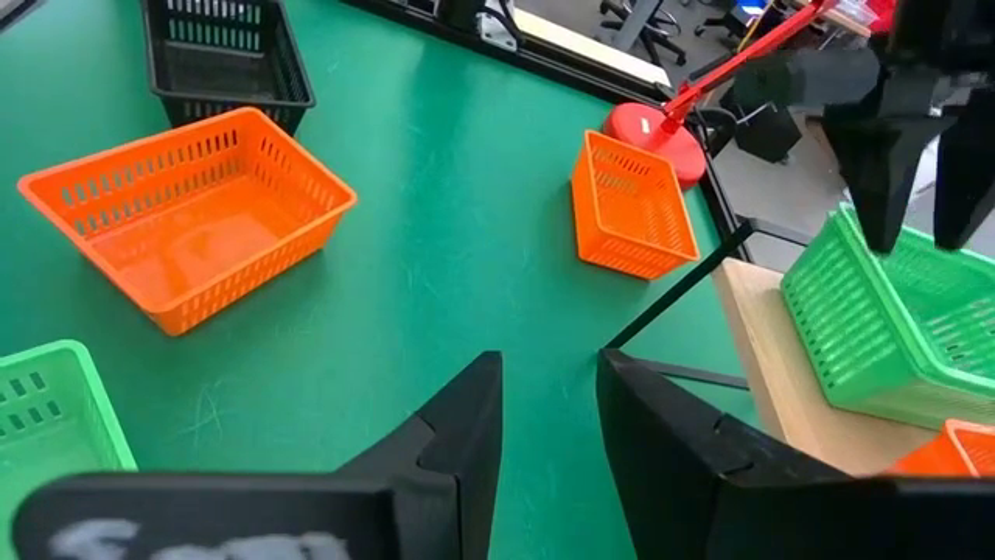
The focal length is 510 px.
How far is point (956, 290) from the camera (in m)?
0.323
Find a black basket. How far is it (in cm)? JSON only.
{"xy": [226, 64], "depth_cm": 45.7}
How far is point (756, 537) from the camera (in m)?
0.052
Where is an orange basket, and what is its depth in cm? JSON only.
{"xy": [630, 212], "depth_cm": 56.0}
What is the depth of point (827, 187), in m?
2.884
